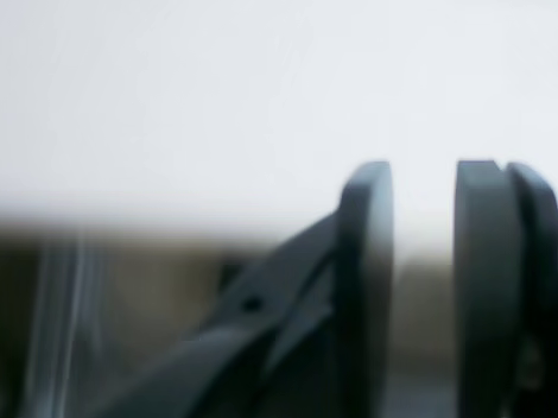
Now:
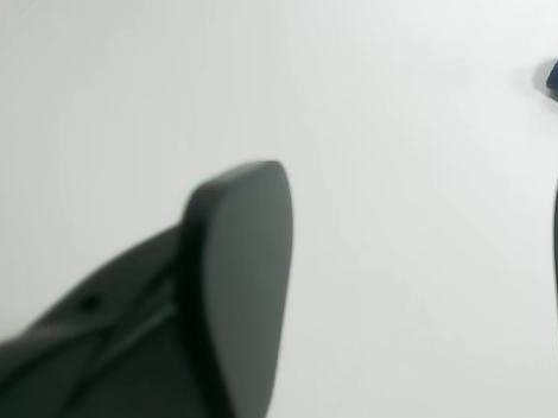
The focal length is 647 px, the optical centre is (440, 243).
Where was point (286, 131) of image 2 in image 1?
out of view
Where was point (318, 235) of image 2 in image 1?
out of view
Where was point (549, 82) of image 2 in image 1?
out of view
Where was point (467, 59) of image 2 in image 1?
out of view
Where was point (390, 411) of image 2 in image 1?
out of view
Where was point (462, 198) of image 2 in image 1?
out of view
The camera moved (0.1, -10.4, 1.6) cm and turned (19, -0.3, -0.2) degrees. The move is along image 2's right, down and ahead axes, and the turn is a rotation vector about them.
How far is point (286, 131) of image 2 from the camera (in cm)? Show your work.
Same point in image 1: out of view, so can't triangulate
Depth by eye ≈ 27.9 cm
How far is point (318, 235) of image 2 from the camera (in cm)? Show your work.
Same point in image 1: out of view, so can't triangulate
Depth by eye ≈ 25.3 cm
